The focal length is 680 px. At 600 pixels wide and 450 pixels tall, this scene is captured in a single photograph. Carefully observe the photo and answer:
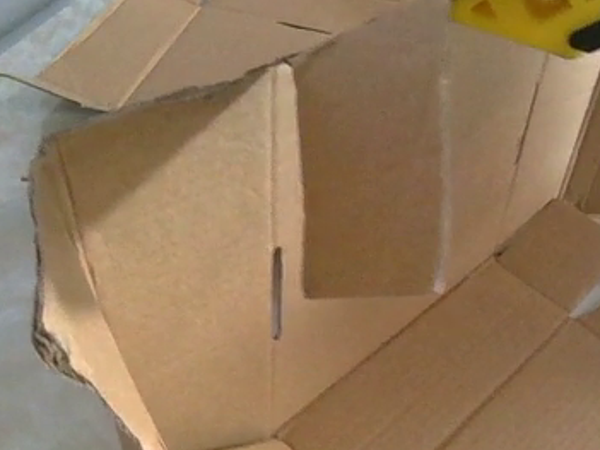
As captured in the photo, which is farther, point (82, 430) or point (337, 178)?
point (82, 430)

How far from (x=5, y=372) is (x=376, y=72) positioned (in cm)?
20.4

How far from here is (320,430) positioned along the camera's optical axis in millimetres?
254

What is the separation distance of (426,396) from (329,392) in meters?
0.04

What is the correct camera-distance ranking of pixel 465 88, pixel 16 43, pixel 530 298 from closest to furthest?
pixel 465 88
pixel 530 298
pixel 16 43

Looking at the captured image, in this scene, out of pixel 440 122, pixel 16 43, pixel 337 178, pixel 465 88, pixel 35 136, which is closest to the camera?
pixel 440 122

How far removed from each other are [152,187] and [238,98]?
0.088 ft

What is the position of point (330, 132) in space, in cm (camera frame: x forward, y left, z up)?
(14.6, -0.7, 1.9)

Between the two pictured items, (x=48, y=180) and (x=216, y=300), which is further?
(x=216, y=300)

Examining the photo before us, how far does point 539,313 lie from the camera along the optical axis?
30.9 cm

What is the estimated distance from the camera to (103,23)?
17.81 inches

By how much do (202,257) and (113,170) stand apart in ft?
0.12

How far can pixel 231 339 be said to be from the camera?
19.9 cm

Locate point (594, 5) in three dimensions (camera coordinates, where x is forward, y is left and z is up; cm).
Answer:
(14.4, -6.3, 4.7)

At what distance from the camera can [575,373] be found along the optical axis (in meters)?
0.28

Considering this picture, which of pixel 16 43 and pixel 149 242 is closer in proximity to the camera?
pixel 149 242

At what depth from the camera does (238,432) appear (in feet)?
0.77

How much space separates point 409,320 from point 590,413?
0.09 m

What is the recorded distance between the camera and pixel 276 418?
0.809 ft

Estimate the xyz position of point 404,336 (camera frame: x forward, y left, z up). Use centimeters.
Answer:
(29.2, -4.6, -4.9)

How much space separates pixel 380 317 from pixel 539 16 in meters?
0.15

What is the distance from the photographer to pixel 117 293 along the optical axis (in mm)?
159

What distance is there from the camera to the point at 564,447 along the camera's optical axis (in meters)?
0.26
